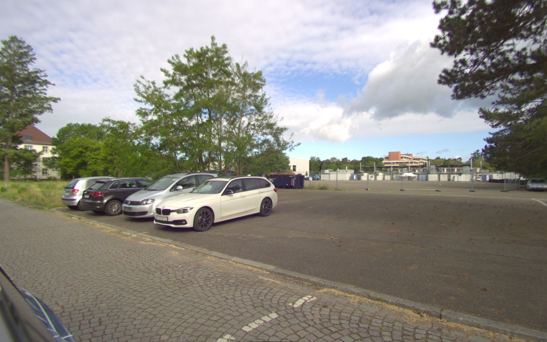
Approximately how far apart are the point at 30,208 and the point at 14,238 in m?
10.3

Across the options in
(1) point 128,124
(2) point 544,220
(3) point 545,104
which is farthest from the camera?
(3) point 545,104

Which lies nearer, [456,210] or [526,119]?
[456,210]

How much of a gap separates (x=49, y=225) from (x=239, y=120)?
46.3 ft

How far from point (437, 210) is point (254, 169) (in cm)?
1551

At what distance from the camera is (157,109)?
1654 cm

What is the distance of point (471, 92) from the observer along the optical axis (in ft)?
31.4

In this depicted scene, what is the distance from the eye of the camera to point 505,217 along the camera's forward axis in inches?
341

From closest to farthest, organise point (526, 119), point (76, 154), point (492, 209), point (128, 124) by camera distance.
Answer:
point (492, 209)
point (128, 124)
point (526, 119)
point (76, 154)

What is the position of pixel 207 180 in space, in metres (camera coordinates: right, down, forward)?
(-2.10, 0.36, 9.62)

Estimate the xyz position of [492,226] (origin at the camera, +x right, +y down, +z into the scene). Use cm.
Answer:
(595, 147, 758)

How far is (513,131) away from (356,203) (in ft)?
121

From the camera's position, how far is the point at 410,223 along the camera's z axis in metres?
8.14

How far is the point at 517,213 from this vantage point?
9272 mm

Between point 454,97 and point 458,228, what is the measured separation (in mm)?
3663

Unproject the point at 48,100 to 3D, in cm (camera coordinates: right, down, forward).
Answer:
(-4785, -1458, 6147)

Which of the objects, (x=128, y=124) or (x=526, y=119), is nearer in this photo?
(x=128, y=124)

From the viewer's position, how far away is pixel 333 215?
996 cm

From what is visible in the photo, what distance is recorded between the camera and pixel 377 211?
1050 cm

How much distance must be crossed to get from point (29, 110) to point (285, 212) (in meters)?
69.7

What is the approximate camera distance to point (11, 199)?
64.2 ft

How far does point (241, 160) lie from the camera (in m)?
19.3

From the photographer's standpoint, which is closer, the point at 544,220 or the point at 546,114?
the point at 544,220
